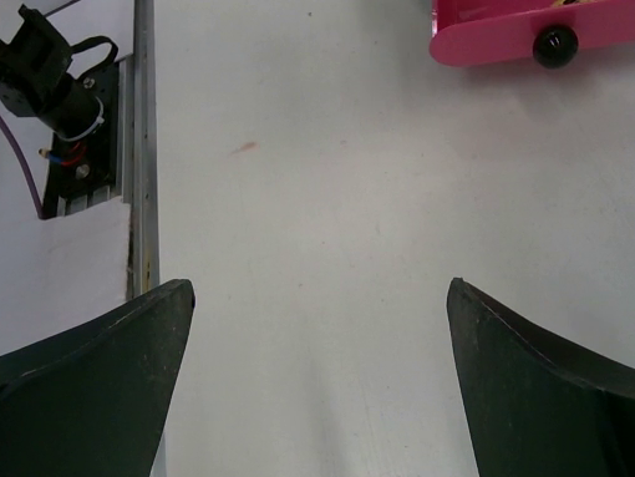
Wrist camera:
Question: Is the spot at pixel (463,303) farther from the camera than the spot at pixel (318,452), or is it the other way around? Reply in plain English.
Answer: Seen from the camera, of the spot at pixel (463,303) and the spot at pixel (318,452) the further one is the spot at pixel (318,452).

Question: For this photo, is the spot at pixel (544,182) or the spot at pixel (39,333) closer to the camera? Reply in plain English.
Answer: Depth-wise, of the spot at pixel (544,182) and the spot at pixel (39,333), the nearer is the spot at pixel (544,182).

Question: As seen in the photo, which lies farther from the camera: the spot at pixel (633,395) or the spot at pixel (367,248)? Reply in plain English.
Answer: Of the spot at pixel (633,395) and the spot at pixel (367,248), the more remote from the camera is the spot at pixel (367,248).

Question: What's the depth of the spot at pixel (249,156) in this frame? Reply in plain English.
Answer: From the viewpoint of this photo, the spot at pixel (249,156) is 19.5 in away.

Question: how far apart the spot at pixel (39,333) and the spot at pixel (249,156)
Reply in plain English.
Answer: A straight line from the spot at pixel (39,333) to the spot at pixel (249,156) would be 10.7 in long.

